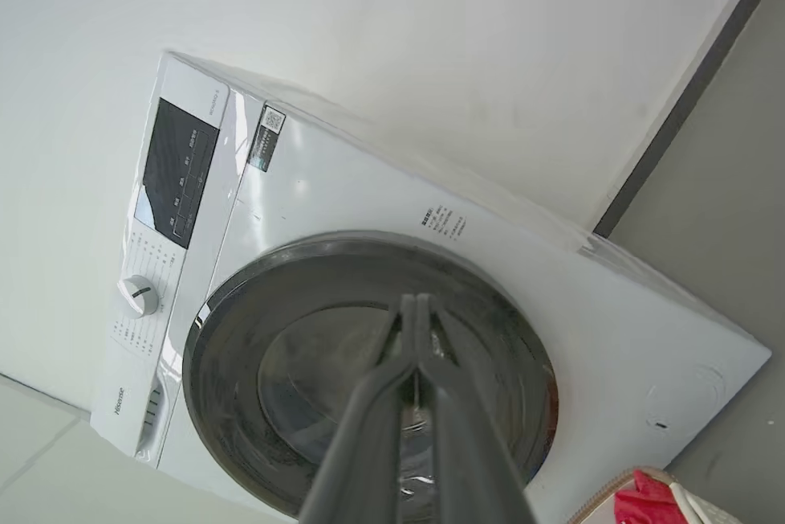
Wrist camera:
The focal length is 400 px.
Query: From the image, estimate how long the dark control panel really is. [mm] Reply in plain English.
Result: From one end to the other, the dark control panel is roughly 151 millimeters.
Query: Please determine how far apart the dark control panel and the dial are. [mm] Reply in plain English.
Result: Measured in 3D, the distance from the dark control panel to the dial is 171 millimeters.
